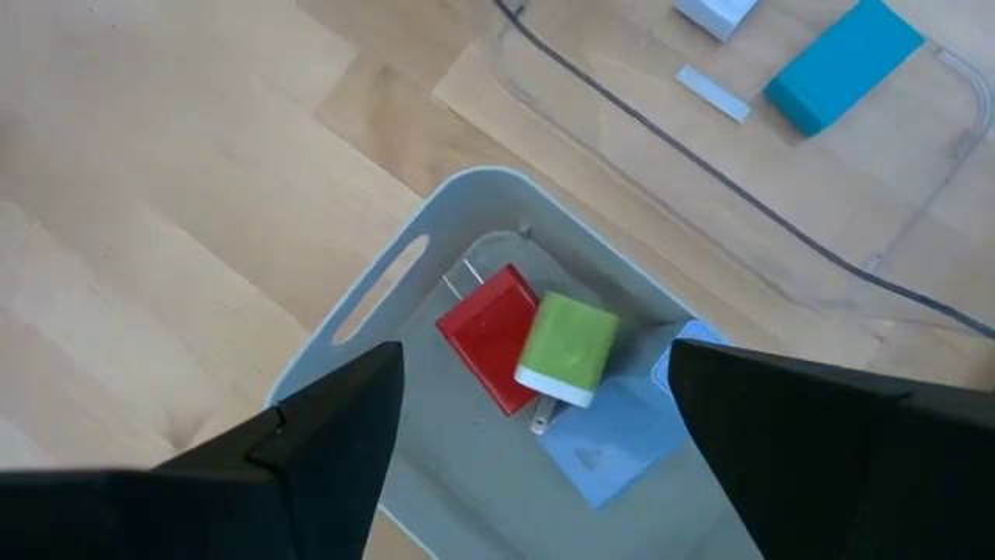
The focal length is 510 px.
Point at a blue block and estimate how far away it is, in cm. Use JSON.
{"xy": [868, 41], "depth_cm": 23.7}
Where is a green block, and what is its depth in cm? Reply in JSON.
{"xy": [571, 335], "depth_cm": 19.5}
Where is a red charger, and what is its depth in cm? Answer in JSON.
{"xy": [485, 325], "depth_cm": 22.9}
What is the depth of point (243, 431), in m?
0.066
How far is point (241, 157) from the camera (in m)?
0.278
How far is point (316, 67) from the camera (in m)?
0.279
